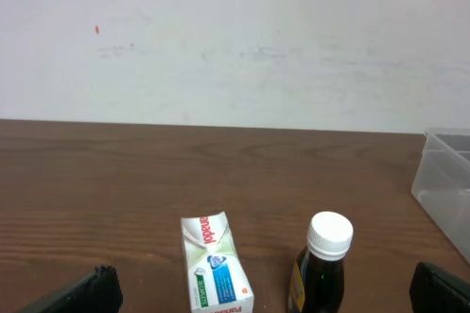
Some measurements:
[request] If I wanted my jaws lined up with the white Panadol box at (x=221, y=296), how far would I slide sideways? [inches]
[reply] left by 1
[request] To center the bottle on the gripper's axis, what sideways and vertical motion is required? [inches]
[reply] right by 2, then down by 4
[request] how far away is the bottle from the camera in this shot
[inches]
[reply] 9
